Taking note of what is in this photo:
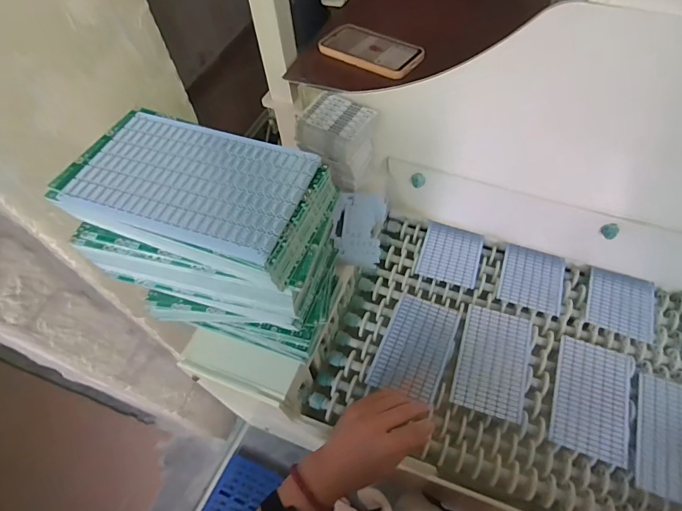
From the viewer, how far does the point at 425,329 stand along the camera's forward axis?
62.6 centimetres

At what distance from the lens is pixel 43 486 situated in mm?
1783

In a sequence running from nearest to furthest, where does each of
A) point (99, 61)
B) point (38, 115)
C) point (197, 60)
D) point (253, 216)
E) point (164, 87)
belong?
point (253, 216), point (38, 115), point (99, 61), point (164, 87), point (197, 60)

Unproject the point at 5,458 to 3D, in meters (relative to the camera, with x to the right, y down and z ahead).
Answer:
(-1.367, 0.835, 1.712)

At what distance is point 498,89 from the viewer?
29.08 inches

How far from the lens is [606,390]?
1.832 feet

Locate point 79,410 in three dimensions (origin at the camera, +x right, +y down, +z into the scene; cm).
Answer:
(-119.3, 71.4, 190.7)

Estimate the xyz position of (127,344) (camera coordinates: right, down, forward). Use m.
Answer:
(-0.411, 0.173, 0.802)

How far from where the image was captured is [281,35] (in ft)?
2.037

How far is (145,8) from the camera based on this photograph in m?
0.618

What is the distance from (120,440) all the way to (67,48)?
1.935 m

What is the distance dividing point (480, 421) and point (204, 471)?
120.9 centimetres

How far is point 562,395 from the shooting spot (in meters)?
0.559

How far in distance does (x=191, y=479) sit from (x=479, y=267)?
1287 mm

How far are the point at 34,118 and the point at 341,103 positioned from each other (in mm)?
381

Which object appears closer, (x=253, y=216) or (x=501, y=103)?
(x=253, y=216)

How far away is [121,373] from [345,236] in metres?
0.552

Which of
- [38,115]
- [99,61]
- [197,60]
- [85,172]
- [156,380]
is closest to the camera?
[85,172]

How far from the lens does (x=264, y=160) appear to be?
317 mm

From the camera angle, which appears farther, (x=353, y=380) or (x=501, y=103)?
(x=501, y=103)

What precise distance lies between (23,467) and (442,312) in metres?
2.020

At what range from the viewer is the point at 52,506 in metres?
1.786

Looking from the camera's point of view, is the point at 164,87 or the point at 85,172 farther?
the point at 164,87
